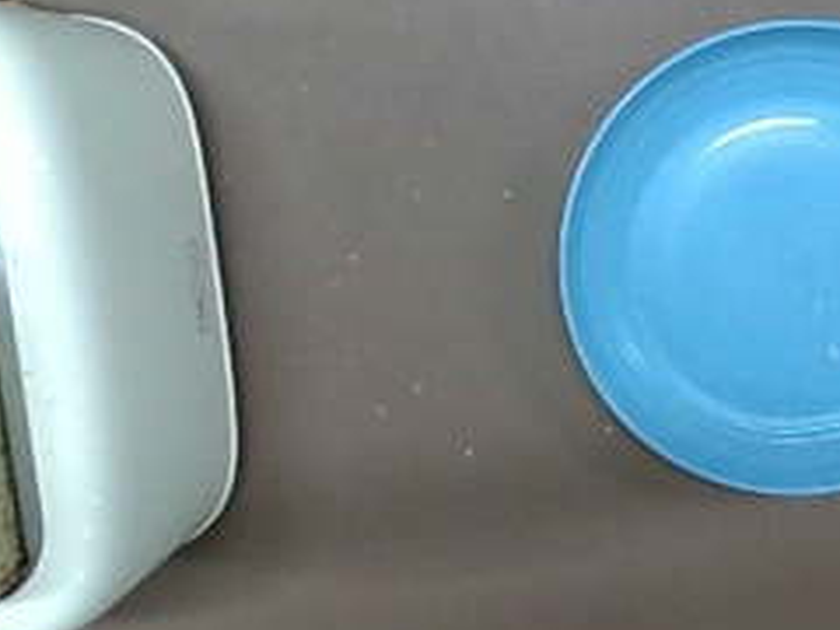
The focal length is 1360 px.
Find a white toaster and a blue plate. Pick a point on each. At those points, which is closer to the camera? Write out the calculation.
White toaster: at (89, 327), depth ~ 44.8 cm
Blue plate: at (803, 257), depth ~ 58.1 cm
Depths: 44.8 < 58.1
Closer to the camera: white toaster
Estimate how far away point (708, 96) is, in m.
0.570
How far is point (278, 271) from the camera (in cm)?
59.5
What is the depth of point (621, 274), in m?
0.581
